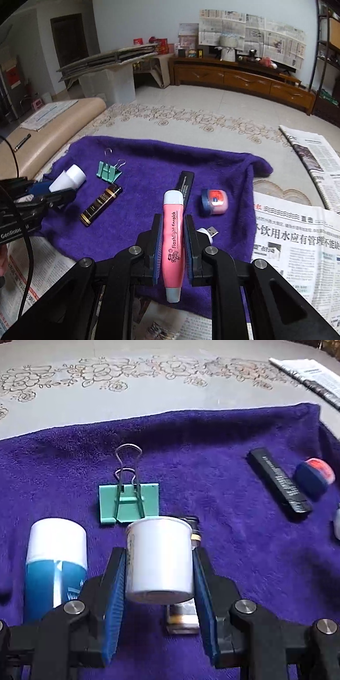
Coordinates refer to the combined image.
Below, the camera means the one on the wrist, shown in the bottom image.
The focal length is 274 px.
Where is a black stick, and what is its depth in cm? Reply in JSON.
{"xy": [280, 484], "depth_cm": 21.3}
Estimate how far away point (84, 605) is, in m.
0.08
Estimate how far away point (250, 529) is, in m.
0.19
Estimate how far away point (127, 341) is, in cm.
150.4
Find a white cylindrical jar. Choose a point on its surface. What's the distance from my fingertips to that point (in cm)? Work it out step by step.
Where the fingertips would meet: pixel (157, 557), depth ≈ 13.1 cm
White cylindrical jar: pixel (160, 560), depth ≈ 9.9 cm
Forward = object depth − fingertip depth = 9.9 − 13.1 = -3.2 cm
Right of the fingertips ≈ 0.1 cm
Down from the fingertips ≈ -0.7 cm
Distance = √(forward² + right² + down²) = √((-3.2)² + 0.1² + (-0.7)²) = 3.3 cm
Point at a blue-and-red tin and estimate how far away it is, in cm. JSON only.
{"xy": [313, 476], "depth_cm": 21.5}
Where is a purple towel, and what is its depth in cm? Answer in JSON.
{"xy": [207, 444], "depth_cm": 24.6}
